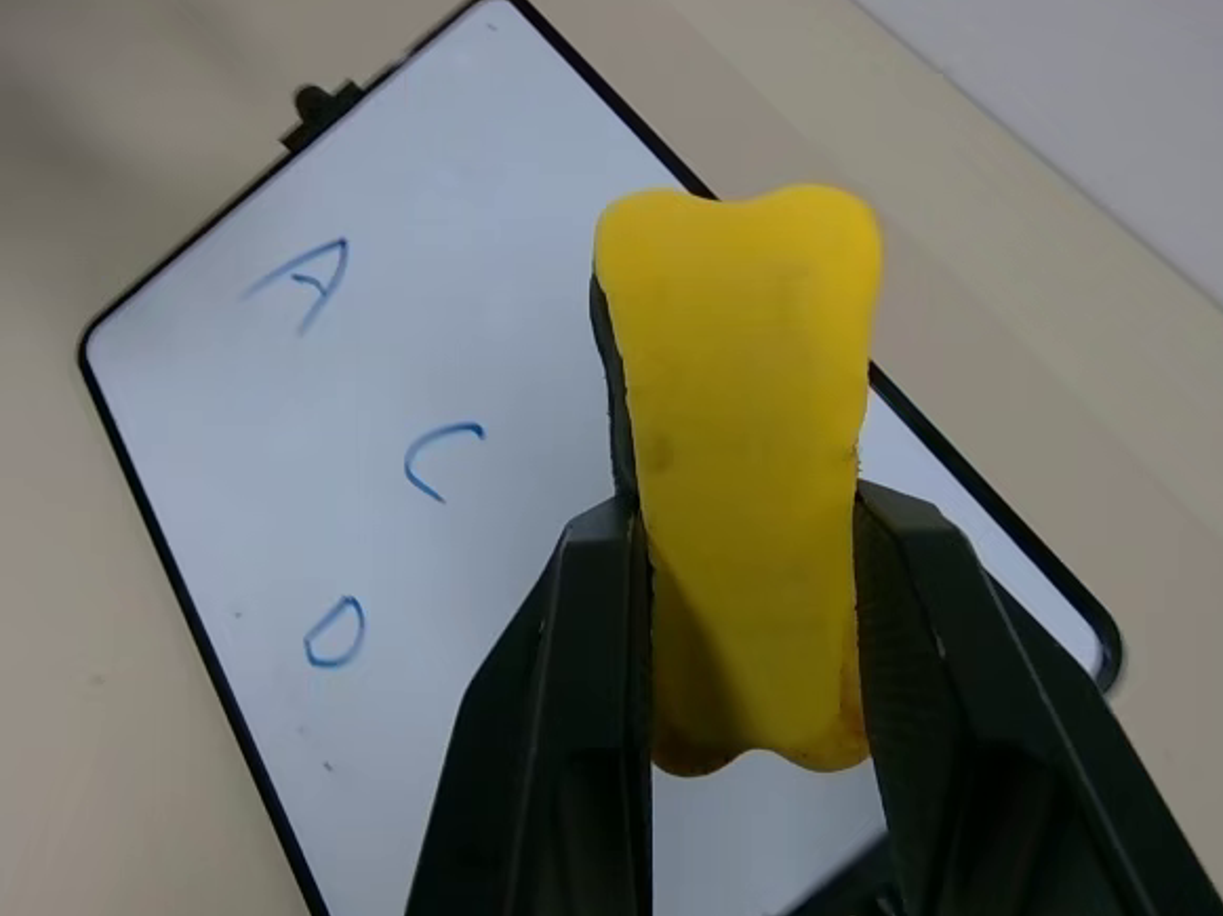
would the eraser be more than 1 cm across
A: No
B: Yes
B: Yes
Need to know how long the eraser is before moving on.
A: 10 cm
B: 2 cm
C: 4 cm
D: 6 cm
D: 6 cm
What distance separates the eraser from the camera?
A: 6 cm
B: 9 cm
B: 9 cm
